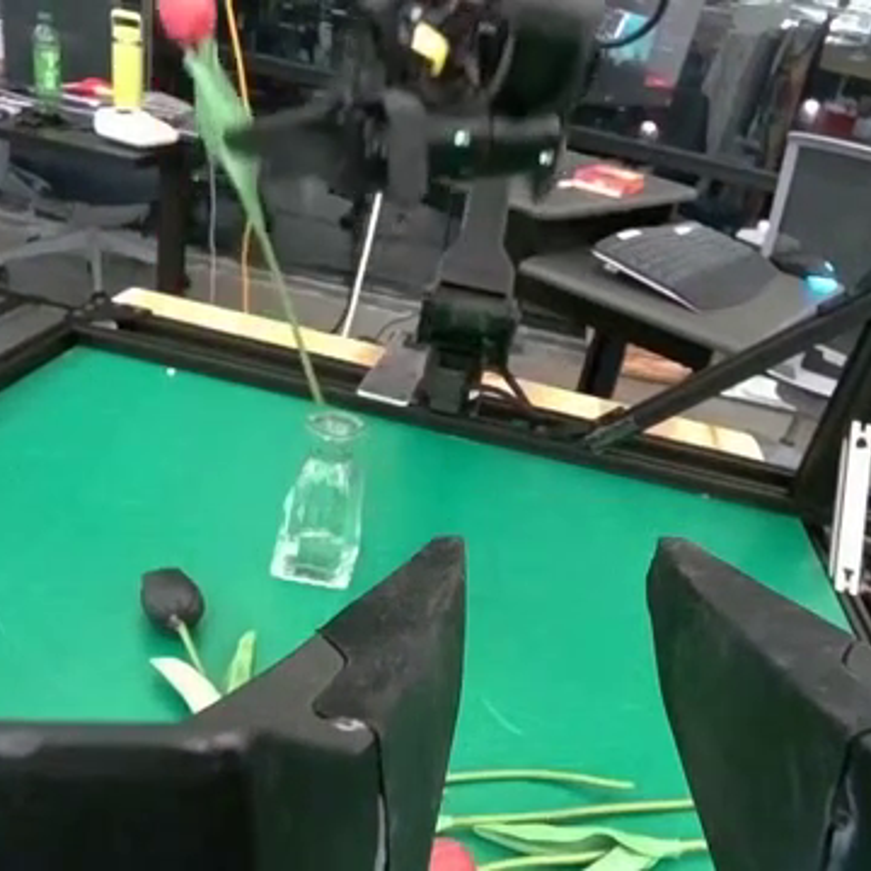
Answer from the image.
(1) Estimate the sideways and vertical offset of the green stem at [574, 777] from the gripper's line of sight. (Unit: centimeters)
Solution: Along its own axes, the gripper should go toward the green stem at [574, 777] by 4.1 cm right and 25.6 cm down.
(2) What's the camera depth reading for the green stem at [574, 777] in centimeters?
Solution: The range from the camera to the green stem at [574, 777] is 41.9 cm.
